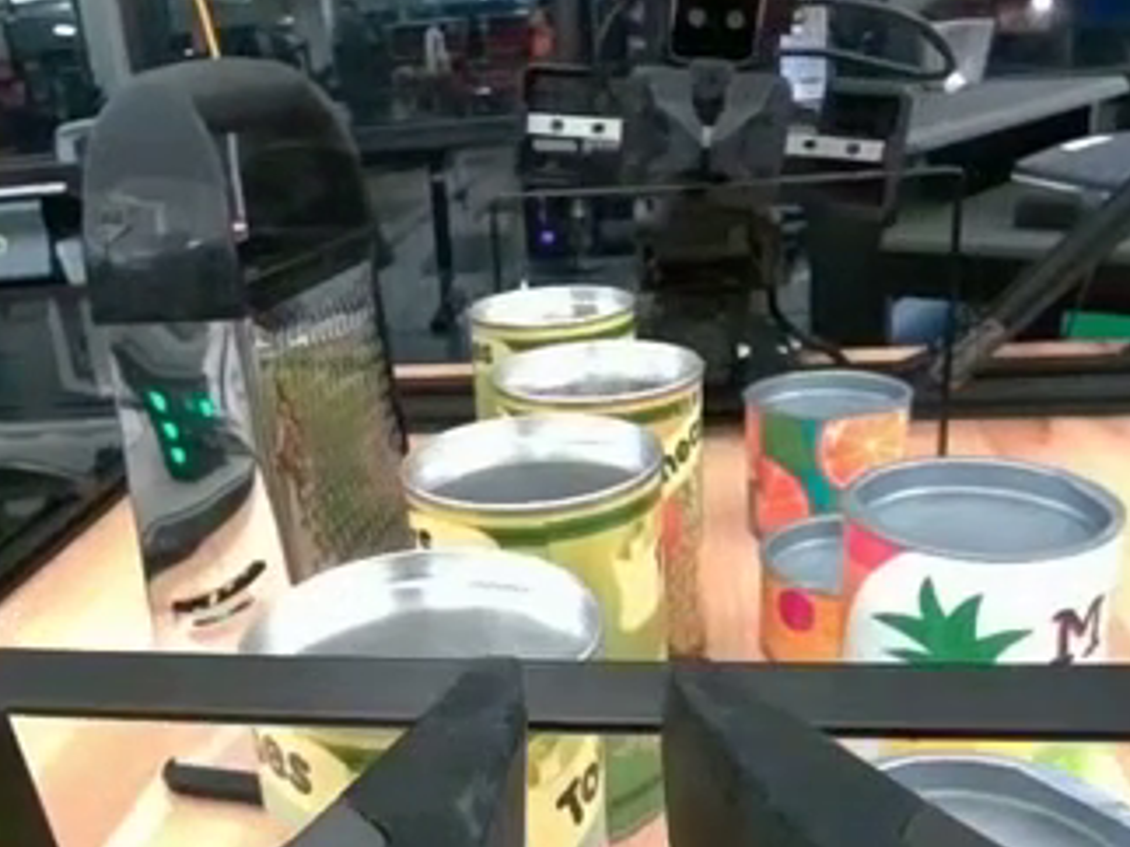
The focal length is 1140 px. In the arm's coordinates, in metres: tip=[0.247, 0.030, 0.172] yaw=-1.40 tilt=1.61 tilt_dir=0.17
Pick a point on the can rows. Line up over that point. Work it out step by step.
Can rows: at (561, 526)
Where the gripper would land: below the image
Offset right in the image ≈ 0.006 m
Offset up in the image ≈ 0.155 m
Image right, in the arm's axes = (cos(yaw), sin(yaw)) = (cos(-1.40), sin(-1.40)) = (0.170, -0.985)
Image up, in the arm's axes = (-sin(yaw), cos(yaw)) = (0.985, 0.170)
Move = offset right × image right + offset up × image up = 0.006 × (0.170, -0.985) + 0.155 × (0.985, 0.170) = (0.154, 0.020) m
New position = tip + move = (0.247, 0.030) + (0.154, 0.020) = (0.401, 0.050) m
Distance to move = √(0.154² + 0.020²) = 0.155 m
Already lined up (within 0.02 m)? 0.155 ≥ 0.02, so no
